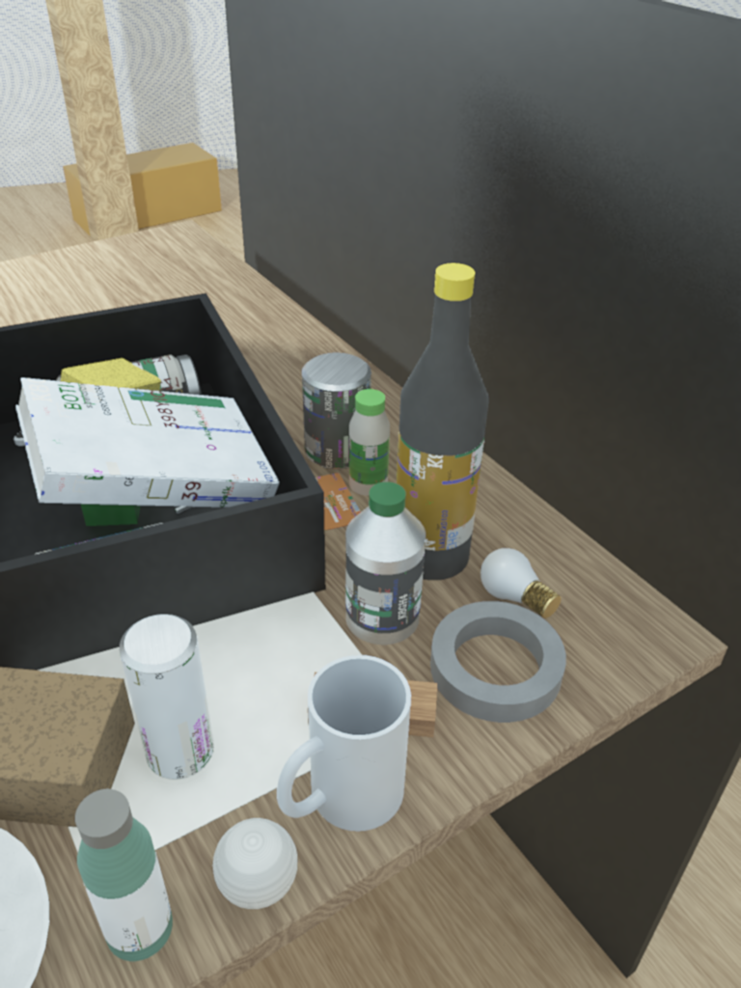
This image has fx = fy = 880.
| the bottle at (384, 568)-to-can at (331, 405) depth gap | 20 cm |
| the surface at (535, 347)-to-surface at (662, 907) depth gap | 19 cm |
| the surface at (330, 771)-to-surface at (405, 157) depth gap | 50 cm |
